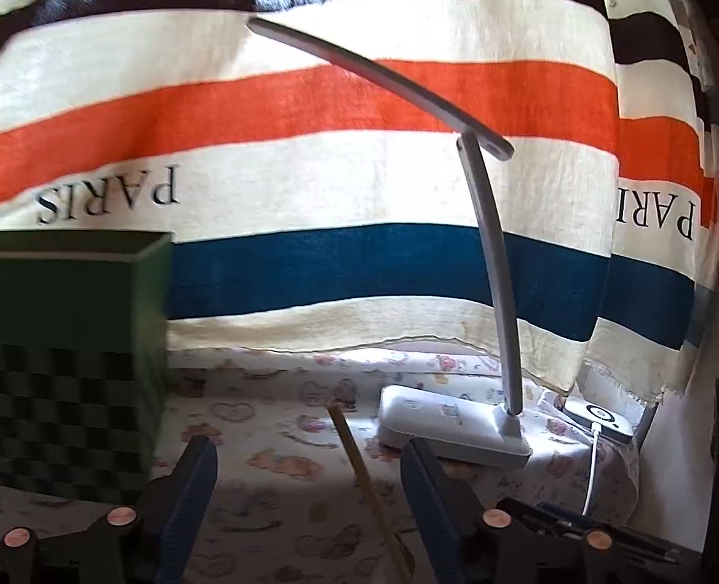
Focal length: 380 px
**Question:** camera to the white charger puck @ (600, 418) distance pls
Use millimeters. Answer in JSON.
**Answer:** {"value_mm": 359}

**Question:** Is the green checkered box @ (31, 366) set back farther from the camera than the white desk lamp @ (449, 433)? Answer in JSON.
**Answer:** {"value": false}

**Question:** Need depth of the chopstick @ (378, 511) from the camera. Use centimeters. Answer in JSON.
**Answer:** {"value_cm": 21.3}

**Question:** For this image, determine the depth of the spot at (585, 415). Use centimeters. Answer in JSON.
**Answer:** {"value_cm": 36.5}

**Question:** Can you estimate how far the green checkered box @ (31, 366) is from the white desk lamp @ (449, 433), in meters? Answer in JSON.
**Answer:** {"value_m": 0.275}

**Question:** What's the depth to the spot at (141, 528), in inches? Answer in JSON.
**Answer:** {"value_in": 2.4}

